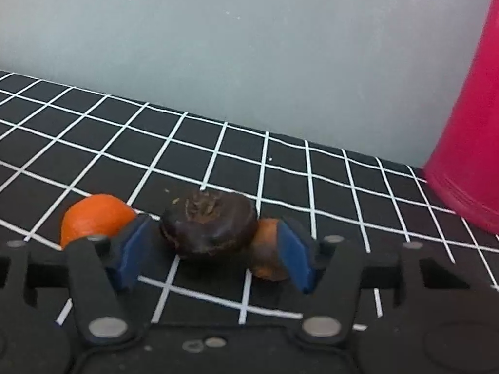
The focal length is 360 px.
Check whether the width of the dark brown wrinkled fruit at (204, 223) is under 10 centimeters. Yes or no?
Answer:
yes
For the log: distance between the dark brown wrinkled fruit at (204, 223) and the orange at (102, 214)? Tell me briefly.
Answer:
Looks like 5.1 centimeters.
Depth-wise, which is further back, the tall pink thermos jug at (491, 163) or the dark brown wrinkled fruit at (204, 223)? Answer in a sentence.
Answer:
The more distant is the tall pink thermos jug.
